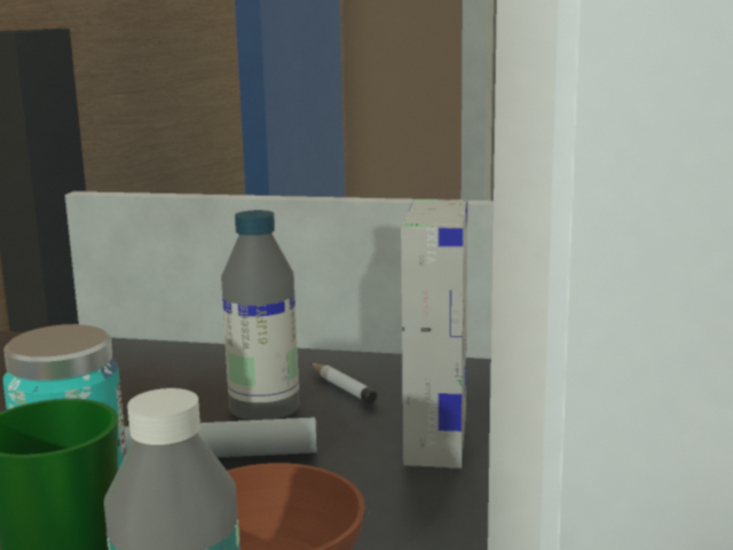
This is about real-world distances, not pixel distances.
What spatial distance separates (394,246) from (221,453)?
42.2cm

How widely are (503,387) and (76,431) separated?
0.760ft

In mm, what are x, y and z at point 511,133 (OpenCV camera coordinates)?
(59, -58, 396)

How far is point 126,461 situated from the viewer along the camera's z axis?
42.0 cm

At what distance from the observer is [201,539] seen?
413 millimetres

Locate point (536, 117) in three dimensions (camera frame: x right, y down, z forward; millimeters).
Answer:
(58, -54, 331)

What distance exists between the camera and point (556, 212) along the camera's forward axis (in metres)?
0.305

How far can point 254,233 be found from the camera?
0.720m

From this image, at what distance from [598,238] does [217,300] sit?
84.1 cm

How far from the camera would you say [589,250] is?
305 mm

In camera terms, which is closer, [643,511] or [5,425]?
[643,511]

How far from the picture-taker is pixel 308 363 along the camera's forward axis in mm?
862

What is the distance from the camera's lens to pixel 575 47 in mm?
291

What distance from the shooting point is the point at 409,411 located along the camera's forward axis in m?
0.659

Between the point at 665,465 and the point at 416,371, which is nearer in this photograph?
the point at 665,465

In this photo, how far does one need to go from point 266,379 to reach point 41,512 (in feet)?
0.958

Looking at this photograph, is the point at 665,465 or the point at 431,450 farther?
the point at 431,450
